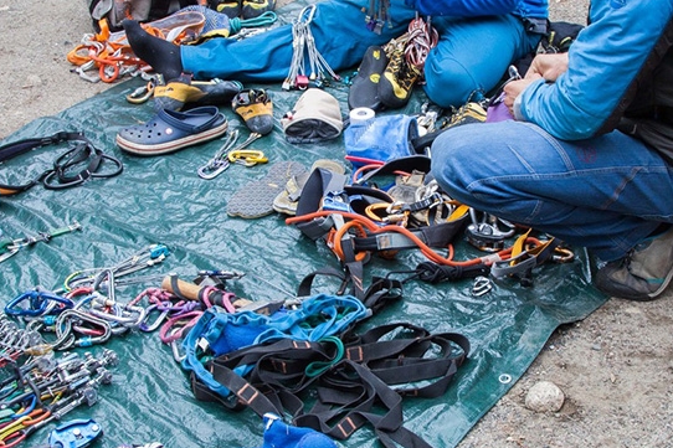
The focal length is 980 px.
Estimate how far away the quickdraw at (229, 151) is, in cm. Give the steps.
Edges: (239, 129), (199, 177)
Actual size parallel to the image plane ≈ 26.8 cm
Size in pixels = √((239 − 199)² + (177 − 129)²) = 62 px
Distance = focal length × actual size ÷ size in pixels = 980 × 26.8 ÷ 62 = 423.6 cm
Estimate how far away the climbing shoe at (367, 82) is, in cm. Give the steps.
Edges: (373, 45), (363, 107)
Actual size parallel to the image plane ≈ 29.0 cm
Size in pixels = √((373 − 363)² + (107 − 45)²) = 63 px
Distance = focal length × actual size ÷ size in pixels = 980 × 29.0 ÷ 63 = 451.1 cm
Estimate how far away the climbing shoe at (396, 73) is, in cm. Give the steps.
Edges: (403, 41), (390, 109)
Actual size parallel to the image plane ≈ 31.7 cm
Size in pixels = √((403 − 390)² + (109 − 41)²) = 69 px
Distance = focal length × actual size ÷ size in pixels = 980 × 31.7 ÷ 69 = 450.2 cm
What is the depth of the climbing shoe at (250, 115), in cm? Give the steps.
Edges: (259, 89), (259, 135)
Actual size parallel to the image plane ≈ 20.7 cm
Size in pixels = 135 − 89 = 46 px
Distance = focal length × actual size ÷ size in pixels = 980 × 20.7 ÷ 46 = 441.0 cm
